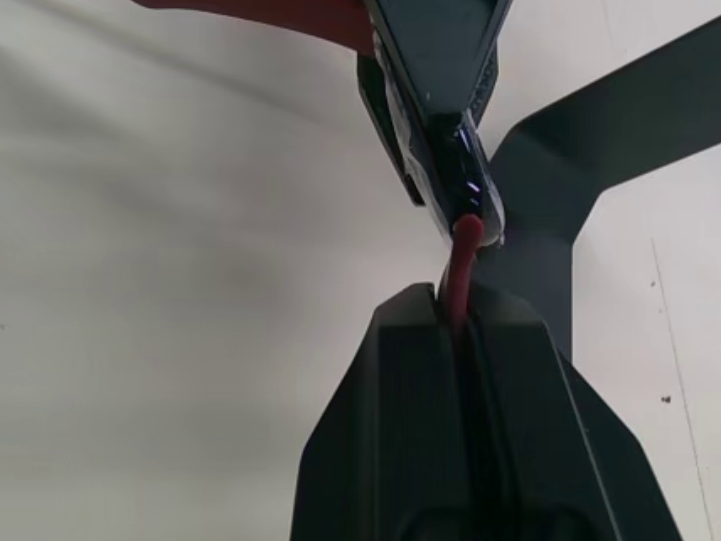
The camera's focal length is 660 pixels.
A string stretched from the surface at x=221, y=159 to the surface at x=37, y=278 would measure 5.4 centimeters.
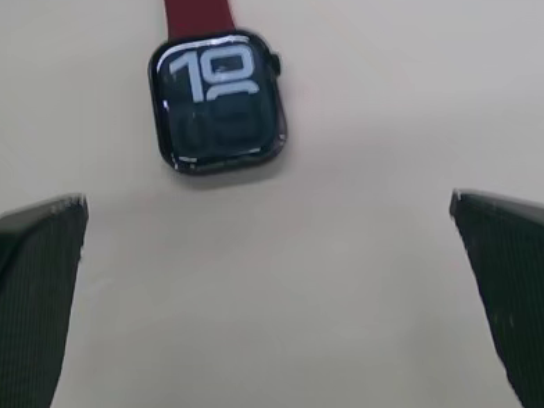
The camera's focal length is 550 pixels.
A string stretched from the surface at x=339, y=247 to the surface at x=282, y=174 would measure 2.3 centimeters.
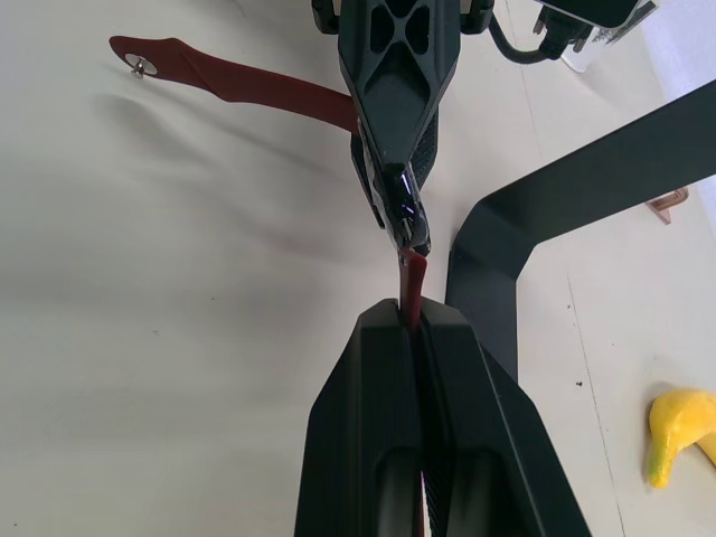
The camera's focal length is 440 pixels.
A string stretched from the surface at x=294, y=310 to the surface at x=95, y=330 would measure 6.5 centimeters.
